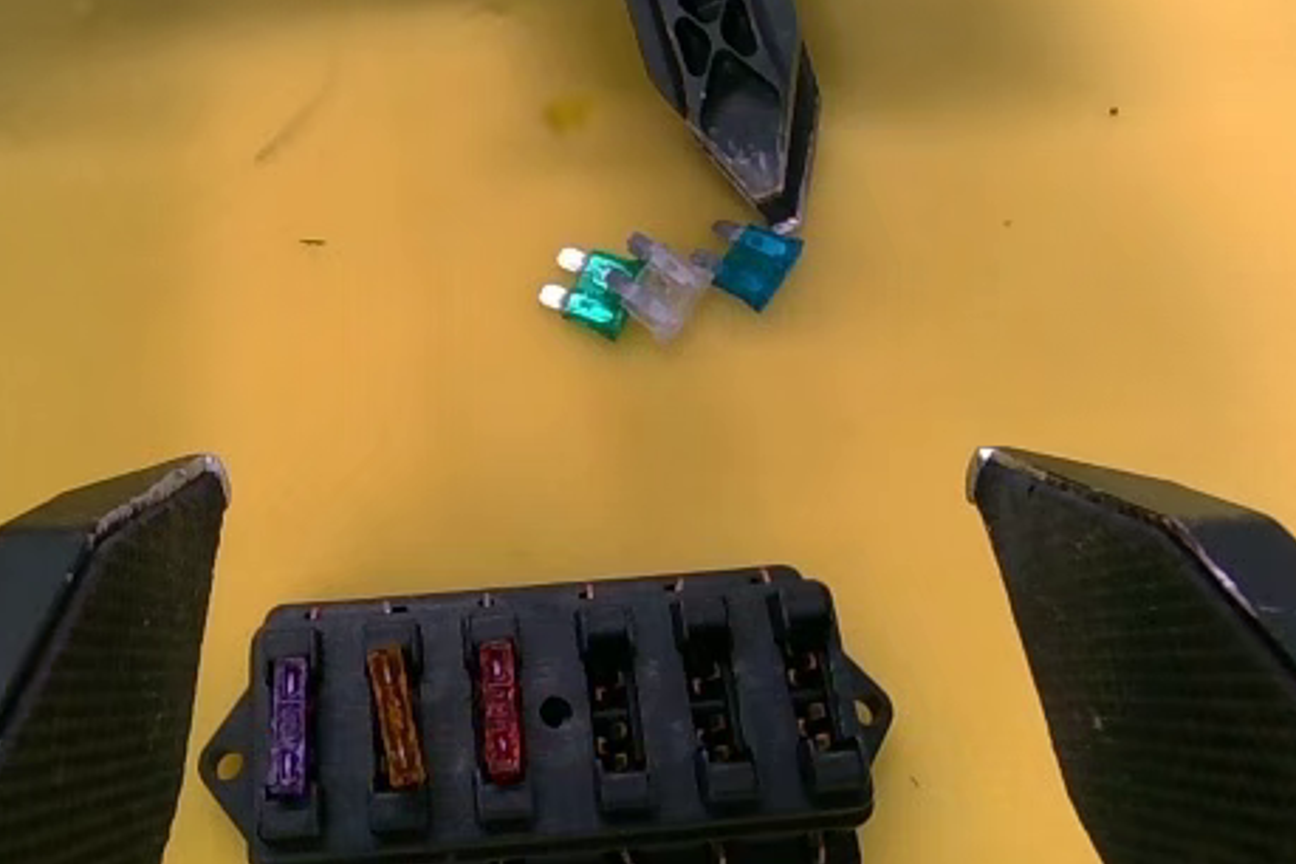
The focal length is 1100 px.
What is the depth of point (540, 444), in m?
0.209
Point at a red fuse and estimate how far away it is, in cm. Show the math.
Location: (498, 696)
Opposite edges: (494, 641), (505, 782)
Apparent size = √((505 − 494)² + (782 − 641)²) = 141 px
Real size ≈ 2.0 cm
Distance = focal length × real size / apparent size = 1100 × 2.0 / 141 = 15.6 cm
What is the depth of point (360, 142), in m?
0.240
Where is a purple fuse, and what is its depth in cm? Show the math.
Location: (286, 780)
Opposite edges: (286, 797), (290, 659)
Apparent size = √((290 − 286)² + (797 − 659)²) = 138 px
Real size ≈ 2.0 cm
Distance = focal length × real size / apparent size = 1100 × 2.0 / 138 = 15.9 cm
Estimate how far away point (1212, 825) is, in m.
0.071
